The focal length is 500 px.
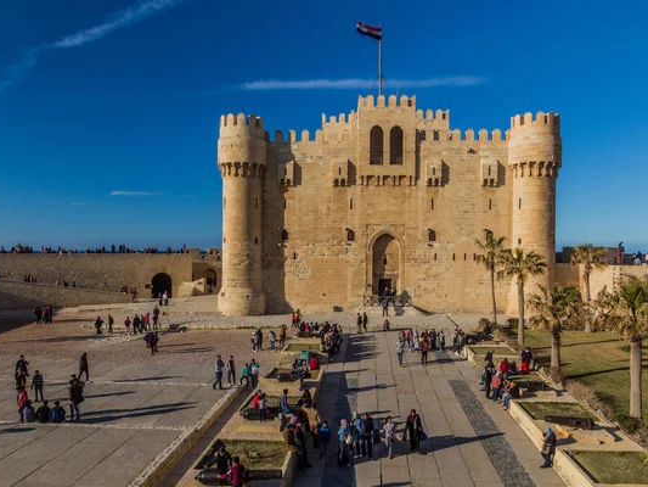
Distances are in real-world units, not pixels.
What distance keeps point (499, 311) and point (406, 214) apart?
9963 millimetres

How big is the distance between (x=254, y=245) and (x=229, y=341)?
9.89 meters

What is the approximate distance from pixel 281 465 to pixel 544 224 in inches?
1171

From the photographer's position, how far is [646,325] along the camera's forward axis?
16079mm

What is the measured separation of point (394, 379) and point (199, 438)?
9046mm

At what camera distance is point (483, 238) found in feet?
123

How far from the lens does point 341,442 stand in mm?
13315

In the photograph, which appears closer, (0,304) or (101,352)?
(101,352)

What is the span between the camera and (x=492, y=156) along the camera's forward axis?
1471 inches

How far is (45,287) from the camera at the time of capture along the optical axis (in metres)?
42.0

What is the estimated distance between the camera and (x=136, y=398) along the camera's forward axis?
18.4 metres

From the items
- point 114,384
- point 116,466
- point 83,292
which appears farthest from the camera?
point 83,292

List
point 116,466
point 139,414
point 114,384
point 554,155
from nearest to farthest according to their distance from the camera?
point 116,466, point 139,414, point 114,384, point 554,155

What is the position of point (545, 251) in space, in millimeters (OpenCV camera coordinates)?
(15820, 559, 35811)

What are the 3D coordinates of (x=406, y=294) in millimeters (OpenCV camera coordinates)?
(6187, 3765, 37644)

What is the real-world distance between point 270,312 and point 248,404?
2181 centimetres

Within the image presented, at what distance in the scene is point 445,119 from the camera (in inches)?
1482

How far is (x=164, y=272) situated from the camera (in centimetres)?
4766

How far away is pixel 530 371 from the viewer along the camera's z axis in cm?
2133

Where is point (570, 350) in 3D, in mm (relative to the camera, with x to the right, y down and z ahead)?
(13390, 5765, 27152)

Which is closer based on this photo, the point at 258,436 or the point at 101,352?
the point at 258,436

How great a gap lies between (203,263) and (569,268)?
3247 centimetres

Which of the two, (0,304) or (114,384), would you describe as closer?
(114,384)
